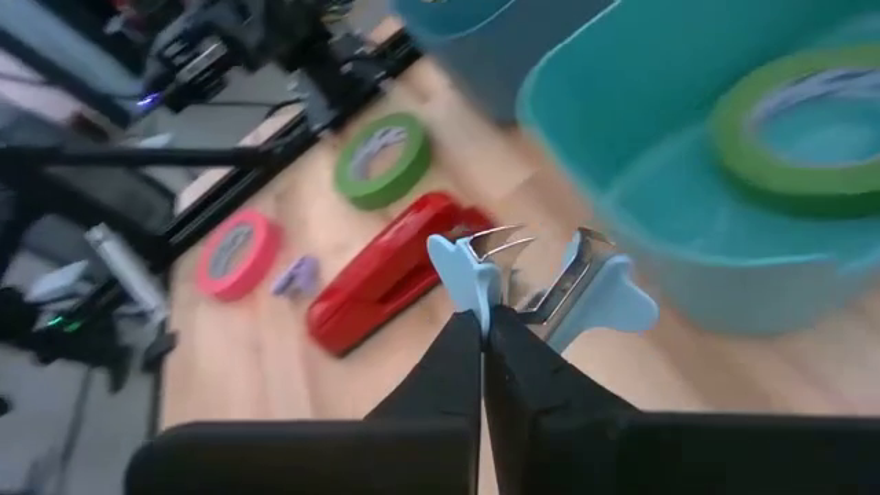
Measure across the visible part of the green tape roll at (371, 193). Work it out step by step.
Actual size ≈ 11.1 cm
Edges: (347, 197), (420, 124)
Size in pixels = √((420 − 347)² + (197 − 124)²) = 103 px
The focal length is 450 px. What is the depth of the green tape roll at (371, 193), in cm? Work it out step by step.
Depth = focal length × actual size ÷ size in pixels = 450 × 11.1 ÷ 103 = 48.5 cm
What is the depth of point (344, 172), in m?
0.505
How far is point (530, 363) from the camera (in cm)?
7.4
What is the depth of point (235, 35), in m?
0.376
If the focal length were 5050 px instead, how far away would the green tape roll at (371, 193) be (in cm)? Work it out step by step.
Depth = focal length × actual size ÷ size in pixels = 5050 × 11.1 ÷ 103 = 544.2 cm
